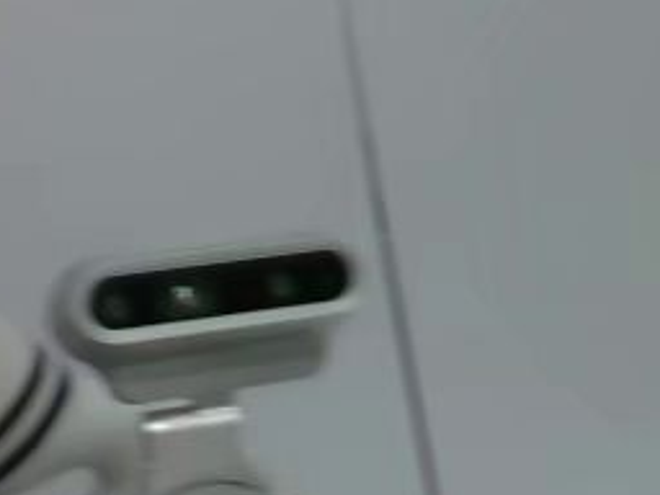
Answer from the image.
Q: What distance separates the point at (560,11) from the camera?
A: Its depth is about 0.874 m.
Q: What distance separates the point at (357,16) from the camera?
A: Its depth is about 0.868 m.
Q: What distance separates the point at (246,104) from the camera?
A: Its depth is about 0.869 m.
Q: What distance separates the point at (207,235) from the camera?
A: Its depth is about 0.874 m.
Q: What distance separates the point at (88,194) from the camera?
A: Its depth is about 0.866 m.
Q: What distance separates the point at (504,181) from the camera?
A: Its depth is about 0.882 m.
